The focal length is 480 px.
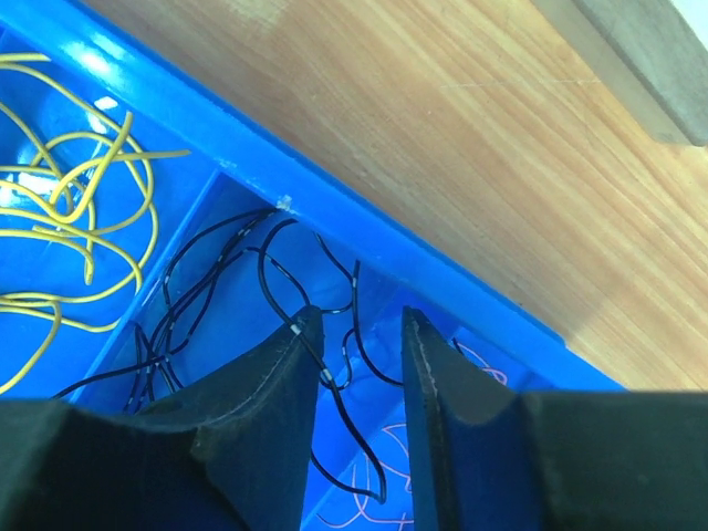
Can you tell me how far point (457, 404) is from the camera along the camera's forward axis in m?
0.074

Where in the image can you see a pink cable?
[388,429]

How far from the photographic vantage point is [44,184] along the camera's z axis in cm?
17.0

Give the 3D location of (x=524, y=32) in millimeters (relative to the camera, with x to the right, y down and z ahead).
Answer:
(66, -89, 177)

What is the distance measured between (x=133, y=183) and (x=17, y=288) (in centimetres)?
6.0

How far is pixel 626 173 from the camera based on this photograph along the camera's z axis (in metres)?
0.200

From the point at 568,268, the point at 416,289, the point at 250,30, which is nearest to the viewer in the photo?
the point at 416,289

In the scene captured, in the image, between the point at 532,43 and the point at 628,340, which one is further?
the point at 628,340

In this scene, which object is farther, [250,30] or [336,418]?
[336,418]

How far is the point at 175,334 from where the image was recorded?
19.3 centimetres

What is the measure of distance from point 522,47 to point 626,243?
100mm

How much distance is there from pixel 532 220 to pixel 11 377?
8.64 inches

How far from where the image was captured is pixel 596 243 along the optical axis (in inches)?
8.20

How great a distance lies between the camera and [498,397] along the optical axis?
77mm

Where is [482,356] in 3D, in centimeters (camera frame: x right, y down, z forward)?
(5.8, 4.1, 21.2)

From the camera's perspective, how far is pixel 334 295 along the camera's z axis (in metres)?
0.196

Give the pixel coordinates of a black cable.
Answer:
(212,276)

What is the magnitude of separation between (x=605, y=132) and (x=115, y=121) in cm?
19.0

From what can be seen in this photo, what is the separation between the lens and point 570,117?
190 mm
